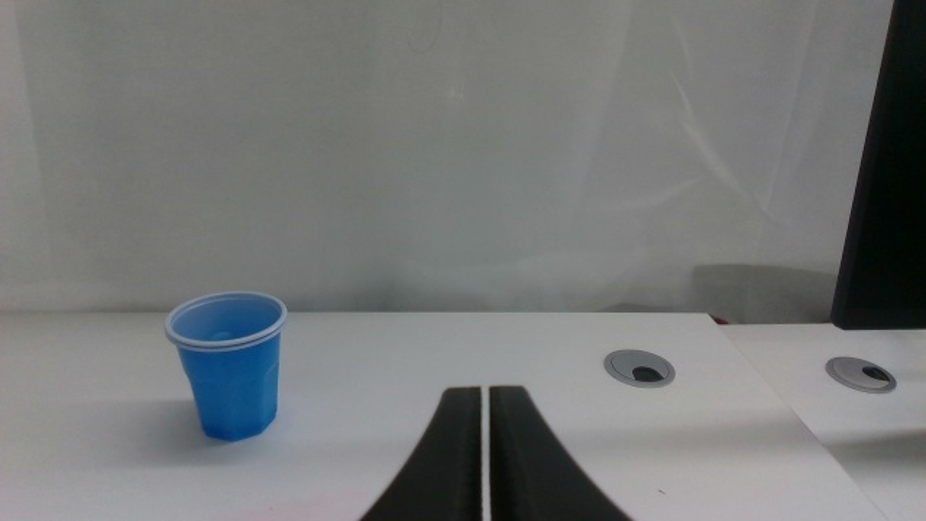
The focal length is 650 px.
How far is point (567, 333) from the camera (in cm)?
58.8
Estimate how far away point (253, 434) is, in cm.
43.6
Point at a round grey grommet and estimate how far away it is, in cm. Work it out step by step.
Location: (638, 368)
Edges: (605, 369), (673, 369)
Apparent span = 673 - 605 = 68 px
Real span ~ 5.7 cm
Distance from the camera = focal length * real span / apparent span = 650 * 5.7 / 68 = 54.5 cm
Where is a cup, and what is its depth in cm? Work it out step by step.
Location: (223, 327)
Edges: (213, 435), (229, 293)
Apparent span = sqrt((229 - 213)**2 + (435 - 293)**2) = 143 px
Real span ~ 9.3 cm
Distance from the camera = focal length * real span / apparent span = 650 * 9.3 / 143 = 42.3 cm
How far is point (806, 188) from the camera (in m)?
0.653
